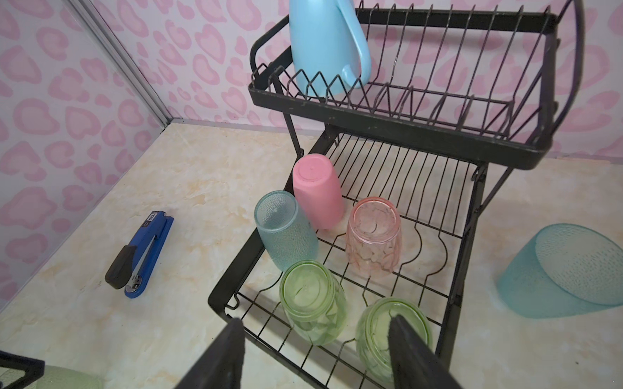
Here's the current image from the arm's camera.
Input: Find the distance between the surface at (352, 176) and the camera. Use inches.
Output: 18.6 inches
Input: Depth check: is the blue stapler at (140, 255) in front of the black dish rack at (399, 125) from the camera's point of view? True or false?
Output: false
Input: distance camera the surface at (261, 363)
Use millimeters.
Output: 328 millimeters
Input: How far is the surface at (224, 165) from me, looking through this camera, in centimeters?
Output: 57.4 centimeters
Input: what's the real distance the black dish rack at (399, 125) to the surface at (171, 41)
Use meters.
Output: 0.610 meters
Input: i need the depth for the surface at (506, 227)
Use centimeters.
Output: 37.1 centimeters
